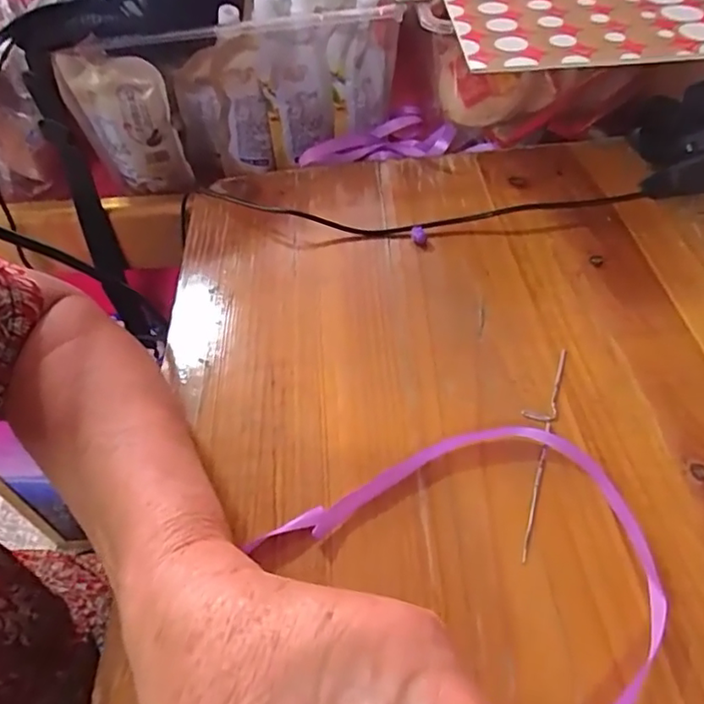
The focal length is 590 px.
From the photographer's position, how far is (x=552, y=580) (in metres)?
0.247

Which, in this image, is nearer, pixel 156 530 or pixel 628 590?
pixel 156 530

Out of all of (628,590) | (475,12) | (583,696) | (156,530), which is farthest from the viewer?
(475,12)

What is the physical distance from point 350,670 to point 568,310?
26.3 centimetres

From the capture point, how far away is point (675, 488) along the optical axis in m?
0.270

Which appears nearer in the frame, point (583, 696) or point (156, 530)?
point (156, 530)

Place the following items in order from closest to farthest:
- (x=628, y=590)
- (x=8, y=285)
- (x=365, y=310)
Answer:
(x=628, y=590), (x=8, y=285), (x=365, y=310)

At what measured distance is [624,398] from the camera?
0.977ft

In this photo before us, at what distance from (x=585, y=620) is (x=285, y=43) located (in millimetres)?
441

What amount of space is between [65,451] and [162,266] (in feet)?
1.039

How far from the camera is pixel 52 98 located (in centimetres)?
43.4

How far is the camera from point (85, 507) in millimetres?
224

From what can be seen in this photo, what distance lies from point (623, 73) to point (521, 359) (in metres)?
0.265

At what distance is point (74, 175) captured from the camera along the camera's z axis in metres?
0.473

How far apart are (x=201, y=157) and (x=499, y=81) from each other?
0.879 feet

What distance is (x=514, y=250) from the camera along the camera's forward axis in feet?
1.273

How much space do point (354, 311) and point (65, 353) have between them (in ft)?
0.535

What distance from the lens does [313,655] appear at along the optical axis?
138mm

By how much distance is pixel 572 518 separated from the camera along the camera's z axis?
10.31 inches

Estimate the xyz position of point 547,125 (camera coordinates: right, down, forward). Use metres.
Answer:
(0.166, -0.193, 0.494)

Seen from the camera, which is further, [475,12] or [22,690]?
[475,12]

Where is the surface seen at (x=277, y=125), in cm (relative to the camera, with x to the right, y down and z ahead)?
(-6.4, -19.5, 50.2)

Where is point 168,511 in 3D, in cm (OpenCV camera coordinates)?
(-6.0, 5.2, 19.3)
